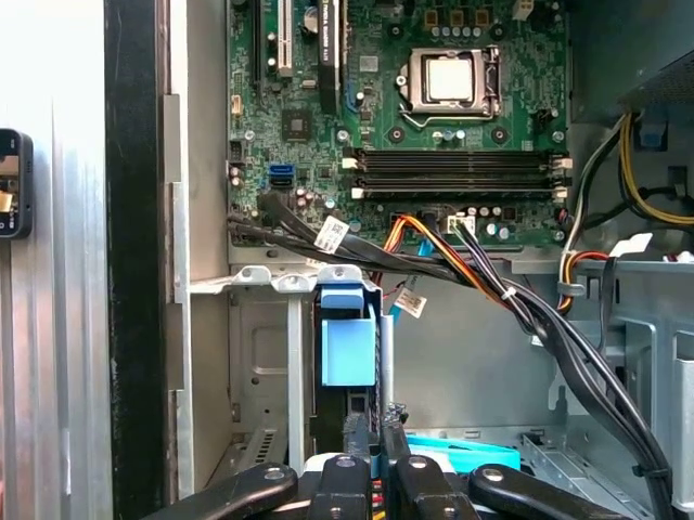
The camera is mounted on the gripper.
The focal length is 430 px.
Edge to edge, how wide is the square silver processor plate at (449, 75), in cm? Approximately 3 centimeters.
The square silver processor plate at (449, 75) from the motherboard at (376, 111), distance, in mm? Approximately 57 millimeters.
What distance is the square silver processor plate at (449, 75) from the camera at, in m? Approximately 0.30 meters.
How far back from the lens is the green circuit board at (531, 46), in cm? Approximately 31 centimeters.
